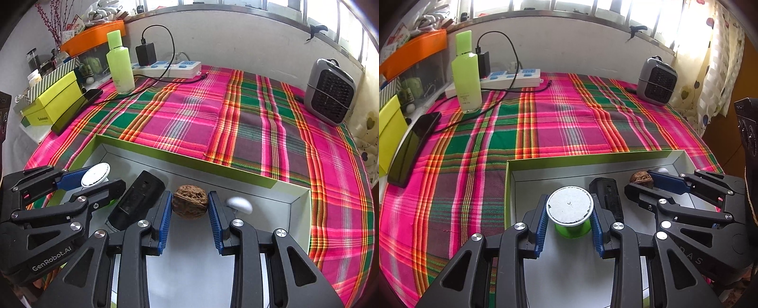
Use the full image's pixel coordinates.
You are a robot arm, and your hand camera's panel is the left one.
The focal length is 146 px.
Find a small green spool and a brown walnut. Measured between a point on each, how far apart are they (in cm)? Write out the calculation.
Small green spool: pixel (96, 175), depth ≈ 11.7 cm
Brown walnut: pixel (189, 201), depth ≈ 11.0 cm
Offset across the image ≈ 8.9 cm
Depth offset = 11.7 - 11.0 = 0.7 cm
Total distance = √(offset across the image² + depth offset²) = √(8.9² + 0.7²) = 8.9 cm
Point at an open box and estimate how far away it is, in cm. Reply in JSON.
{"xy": [189, 159], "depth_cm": 12.6}
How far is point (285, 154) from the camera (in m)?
0.164
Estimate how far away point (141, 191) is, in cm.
12.3
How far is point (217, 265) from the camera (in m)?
0.099
